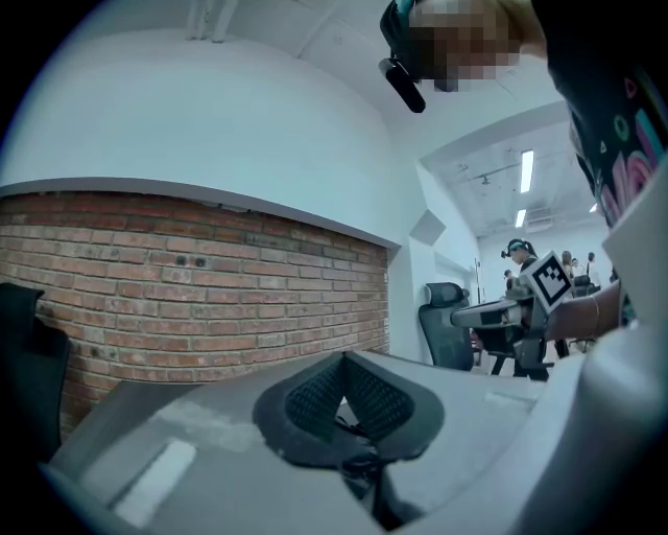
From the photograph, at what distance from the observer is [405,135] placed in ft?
3.333

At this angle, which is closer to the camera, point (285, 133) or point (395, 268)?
point (285, 133)

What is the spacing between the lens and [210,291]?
18.46 inches

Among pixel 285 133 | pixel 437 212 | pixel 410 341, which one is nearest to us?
pixel 285 133

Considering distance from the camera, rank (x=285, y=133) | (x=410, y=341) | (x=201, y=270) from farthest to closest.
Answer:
(x=410, y=341)
(x=285, y=133)
(x=201, y=270)

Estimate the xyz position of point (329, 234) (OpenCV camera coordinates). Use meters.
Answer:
(-0.033, -0.185, 0.818)

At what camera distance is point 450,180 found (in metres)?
2.192

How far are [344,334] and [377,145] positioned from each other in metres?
1.396

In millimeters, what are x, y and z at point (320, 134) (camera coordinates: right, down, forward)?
(-80, -748, 711)

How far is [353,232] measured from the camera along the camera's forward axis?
2.660 feet

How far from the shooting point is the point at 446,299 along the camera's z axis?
0.922 m

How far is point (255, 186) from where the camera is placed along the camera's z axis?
1.588 ft

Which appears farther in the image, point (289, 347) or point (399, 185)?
point (399, 185)

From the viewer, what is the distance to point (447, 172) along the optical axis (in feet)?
6.753

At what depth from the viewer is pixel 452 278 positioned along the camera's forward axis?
1.912 metres

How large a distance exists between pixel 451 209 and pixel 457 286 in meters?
1.723

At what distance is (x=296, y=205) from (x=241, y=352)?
59.8 cm

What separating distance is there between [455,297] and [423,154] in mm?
1073

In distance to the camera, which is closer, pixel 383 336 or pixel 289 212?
pixel 289 212

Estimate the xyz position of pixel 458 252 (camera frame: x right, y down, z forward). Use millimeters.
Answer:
(1736, -242, 1887)

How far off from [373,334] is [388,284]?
13.83 inches

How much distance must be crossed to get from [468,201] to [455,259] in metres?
1.991

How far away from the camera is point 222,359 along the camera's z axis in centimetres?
44.9
